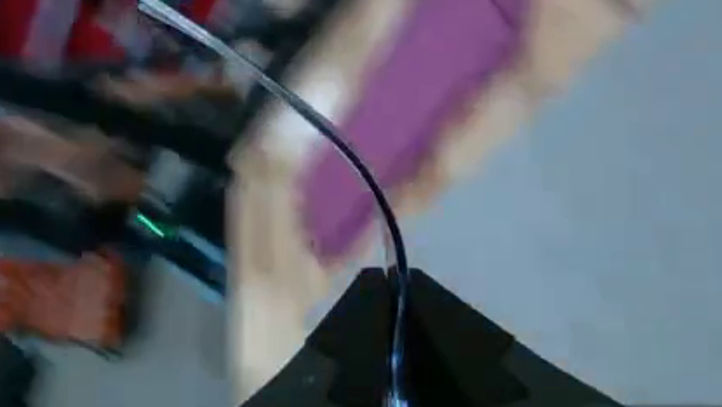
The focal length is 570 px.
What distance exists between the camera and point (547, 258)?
29.7 centimetres

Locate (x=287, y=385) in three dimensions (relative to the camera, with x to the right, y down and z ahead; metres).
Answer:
(-0.008, 0.020, 0.063)

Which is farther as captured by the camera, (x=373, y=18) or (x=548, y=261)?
(x=373, y=18)

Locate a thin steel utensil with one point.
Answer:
(314, 119)

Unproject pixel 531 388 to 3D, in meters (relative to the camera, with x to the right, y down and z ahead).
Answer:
(0.019, 0.020, 0.063)

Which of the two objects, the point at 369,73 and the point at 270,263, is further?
the point at 270,263

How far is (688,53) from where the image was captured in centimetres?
26.1

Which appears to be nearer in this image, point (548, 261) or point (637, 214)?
point (637, 214)

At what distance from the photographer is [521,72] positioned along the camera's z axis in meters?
0.354

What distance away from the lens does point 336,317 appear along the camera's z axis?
8.2cm

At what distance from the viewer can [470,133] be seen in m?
0.382

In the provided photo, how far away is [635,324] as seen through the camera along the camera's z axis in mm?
247

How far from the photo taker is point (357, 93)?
0.549 metres

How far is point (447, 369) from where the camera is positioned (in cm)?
7.1

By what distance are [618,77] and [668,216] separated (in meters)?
0.082

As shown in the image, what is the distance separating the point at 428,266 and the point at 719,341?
0.186 m

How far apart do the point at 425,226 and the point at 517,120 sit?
0.318 feet

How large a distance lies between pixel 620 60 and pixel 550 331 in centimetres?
14.3
